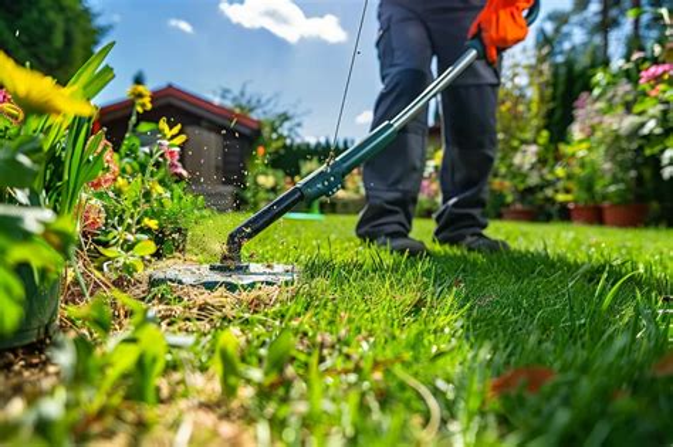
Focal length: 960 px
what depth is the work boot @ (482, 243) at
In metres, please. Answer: 2.899
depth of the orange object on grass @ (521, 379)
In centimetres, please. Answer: 136.5
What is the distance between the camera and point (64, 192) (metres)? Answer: 1.602
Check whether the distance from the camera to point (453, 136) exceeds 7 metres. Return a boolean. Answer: false
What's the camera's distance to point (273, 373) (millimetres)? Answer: 1406
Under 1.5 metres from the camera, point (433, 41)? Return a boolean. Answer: false
